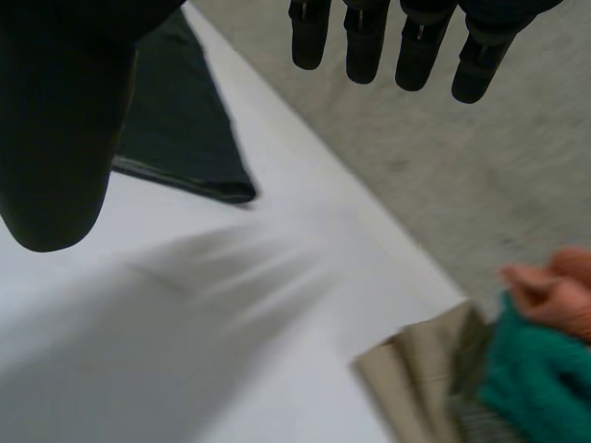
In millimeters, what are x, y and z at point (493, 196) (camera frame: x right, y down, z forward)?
(306, -39, 584)

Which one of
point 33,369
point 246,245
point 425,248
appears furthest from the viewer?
point 425,248

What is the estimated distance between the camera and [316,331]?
0.276 m

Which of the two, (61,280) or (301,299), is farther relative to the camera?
(301,299)

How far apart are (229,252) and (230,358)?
0.084m

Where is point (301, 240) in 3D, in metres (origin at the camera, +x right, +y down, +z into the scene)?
(0.005, 0.018, 0.357)

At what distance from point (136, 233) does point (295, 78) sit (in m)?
0.557

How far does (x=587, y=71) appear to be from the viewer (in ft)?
1.682

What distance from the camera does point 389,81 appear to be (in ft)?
2.058

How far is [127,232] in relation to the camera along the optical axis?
21.8cm

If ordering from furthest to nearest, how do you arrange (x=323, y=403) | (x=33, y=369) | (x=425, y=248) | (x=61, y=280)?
(x=425, y=248), (x=323, y=403), (x=61, y=280), (x=33, y=369)

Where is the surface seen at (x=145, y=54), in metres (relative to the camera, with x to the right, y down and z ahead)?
(-0.165, -0.184, 0.410)

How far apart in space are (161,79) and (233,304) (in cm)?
27.1

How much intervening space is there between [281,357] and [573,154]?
0.533 metres

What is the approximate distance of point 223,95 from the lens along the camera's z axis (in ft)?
1.622

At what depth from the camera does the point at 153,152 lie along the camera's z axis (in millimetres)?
285

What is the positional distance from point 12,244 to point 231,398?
0.409ft

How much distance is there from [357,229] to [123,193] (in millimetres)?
322

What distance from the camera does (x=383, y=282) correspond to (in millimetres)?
428

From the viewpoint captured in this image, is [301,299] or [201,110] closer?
[301,299]

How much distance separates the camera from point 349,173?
676 millimetres

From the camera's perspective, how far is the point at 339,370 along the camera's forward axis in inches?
10.35

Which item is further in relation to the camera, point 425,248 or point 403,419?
point 425,248
